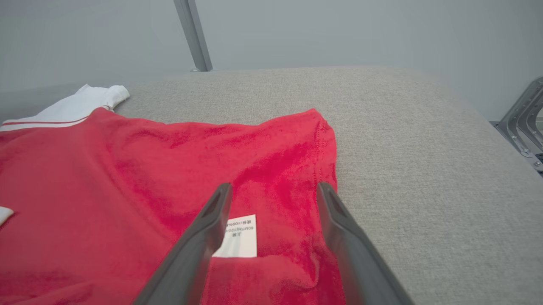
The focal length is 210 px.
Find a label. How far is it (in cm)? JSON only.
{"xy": [239, 242], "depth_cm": 12.9}
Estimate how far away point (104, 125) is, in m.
0.209
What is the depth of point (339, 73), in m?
0.321
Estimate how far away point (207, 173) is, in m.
0.176
